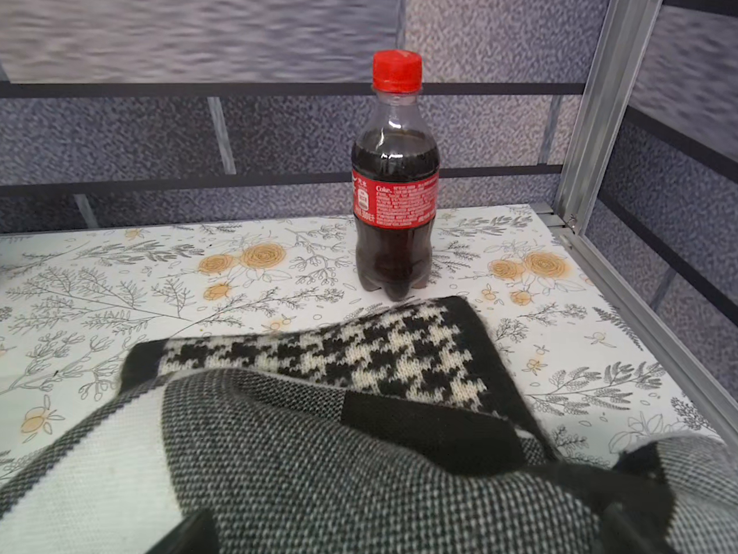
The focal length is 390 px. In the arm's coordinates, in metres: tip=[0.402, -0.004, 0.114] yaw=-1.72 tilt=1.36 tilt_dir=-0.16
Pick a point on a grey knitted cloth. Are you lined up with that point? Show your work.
Grey knitted cloth: pixel (383, 497)
Spot straight below the gripper: (405, 537)
Offset right in the picture ≈ -0.007 m
Offset up in the picture ≈ 0.010 m
Picture right, in the arm's axes = (cos(yaw), sin(yaw)) = (cos(-1.72), sin(-1.72)) = (-0.149, -0.989)
Picture up, in the arm's axes = (-sin(yaw), cos(yaw)) = (0.989, -0.149)
Move = offset right × picture right + offset up × picture up = -0.007 × (-0.149, -0.989) + 0.010 × (0.989, -0.149) = (0.011, 0.005) m
Goal = tip + move = (0.402, -0.004) + (0.011, 0.005) = (0.413, 0.001) m
Length of the move = √(0.011² + 0.005²) = 0.012 m
Lined up (within 0.02 m)? 0.012 < 0.02, so yes
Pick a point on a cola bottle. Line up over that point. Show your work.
Cola bottle: pixel (396, 176)
Spot straight below the gripper: (405, 537)
Offset right in the picture ≈ -0.007 m
Offset up in the picture ≈ 0.214 m
Picture right, in the arm's axes = (cos(yaw), sin(yaw)) = (cos(-1.72), sin(-1.72)) = (-0.149, -0.989)
Picture up, in the arm's axes = (-sin(yaw), cos(yaw)) = (0.989, -0.149)
Move = offset right × picture right + offset up × picture up = -0.007 × (-0.149, -0.989) + 0.214 × (0.989, -0.149) = (0.213, -0.025) m
Goal = tip + move = (0.402, -0.004) + (0.213, -0.025) = (0.615, -0.029) m
Length of the move = √(0.213² + (-0.025)²) = 0.214 m
Lined up to begin with (within 0.02 m)? 0.214 ≥ 0.02, so no
